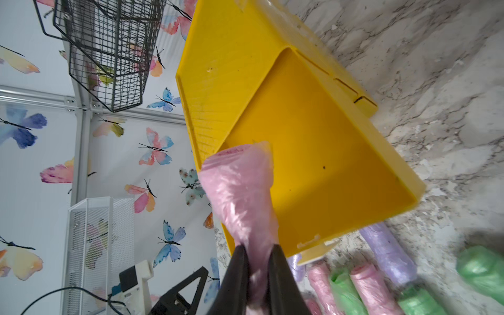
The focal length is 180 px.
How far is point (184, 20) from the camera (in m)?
0.418
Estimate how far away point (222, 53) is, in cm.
20.3
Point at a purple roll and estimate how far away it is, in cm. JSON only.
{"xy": [396, 264], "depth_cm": 22.8}
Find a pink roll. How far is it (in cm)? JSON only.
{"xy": [380, 303], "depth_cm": 24.2}
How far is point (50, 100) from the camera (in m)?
0.528
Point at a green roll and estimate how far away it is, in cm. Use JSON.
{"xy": [347, 298], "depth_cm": 26.8}
